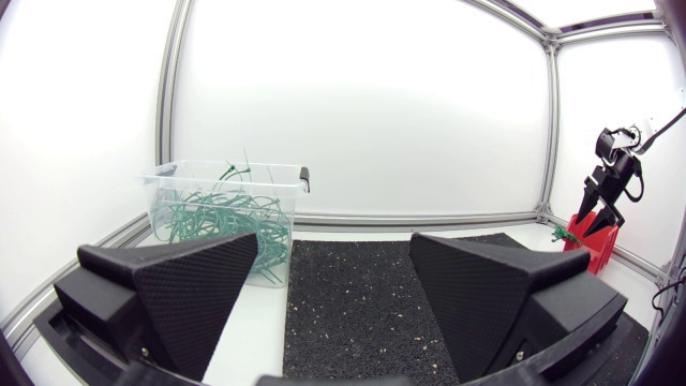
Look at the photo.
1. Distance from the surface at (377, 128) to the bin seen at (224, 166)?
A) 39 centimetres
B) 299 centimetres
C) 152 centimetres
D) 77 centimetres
A) 39 centimetres
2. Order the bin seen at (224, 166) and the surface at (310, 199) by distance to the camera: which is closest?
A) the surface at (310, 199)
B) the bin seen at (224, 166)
B) the bin seen at (224, 166)
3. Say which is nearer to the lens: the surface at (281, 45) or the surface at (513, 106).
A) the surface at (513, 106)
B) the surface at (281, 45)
B) the surface at (281, 45)
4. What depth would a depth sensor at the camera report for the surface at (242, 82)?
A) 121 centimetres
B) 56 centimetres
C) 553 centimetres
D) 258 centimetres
B) 56 centimetres
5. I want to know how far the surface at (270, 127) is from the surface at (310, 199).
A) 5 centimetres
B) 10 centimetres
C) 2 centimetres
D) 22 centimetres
D) 22 centimetres
